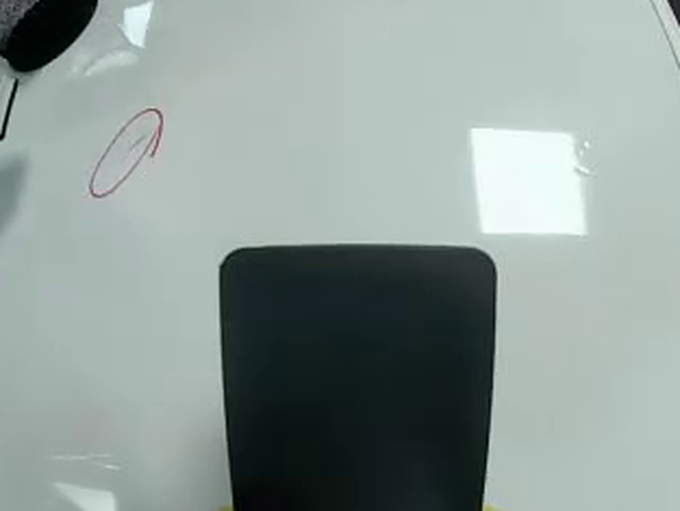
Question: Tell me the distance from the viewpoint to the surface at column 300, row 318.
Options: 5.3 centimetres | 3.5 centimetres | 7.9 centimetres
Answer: 7.9 centimetres

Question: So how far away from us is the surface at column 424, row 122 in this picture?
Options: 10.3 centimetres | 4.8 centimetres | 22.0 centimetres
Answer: 22.0 centimetres

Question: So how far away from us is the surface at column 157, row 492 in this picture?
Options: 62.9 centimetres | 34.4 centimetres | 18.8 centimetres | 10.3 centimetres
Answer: 18.8 centimetres

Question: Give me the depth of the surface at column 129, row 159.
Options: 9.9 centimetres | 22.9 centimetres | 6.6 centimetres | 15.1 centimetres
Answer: 22.9 centimetres

